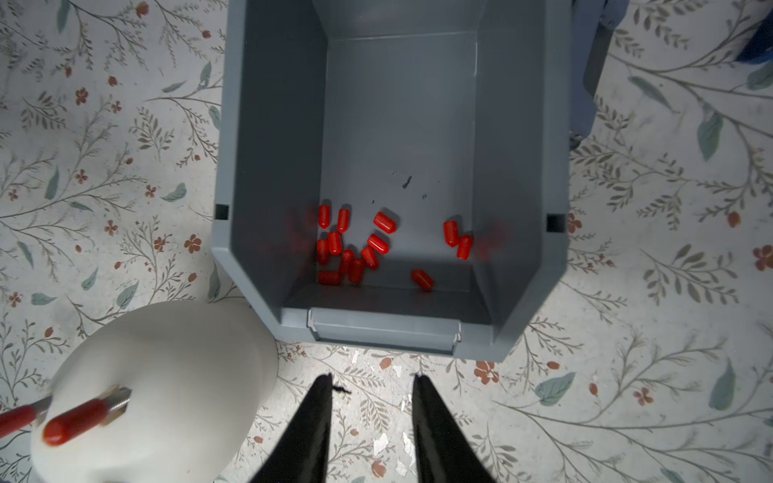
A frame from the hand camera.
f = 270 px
Prompt: Tell me how to nudge the arm so it's aiming right at the grey bin located at 398,106.
Response: Right: 0.018 metres; up: 0.078 metres

Prompt: What distance separates the grey bin located at 398,106 from the camera?
Response: 0.229 metres

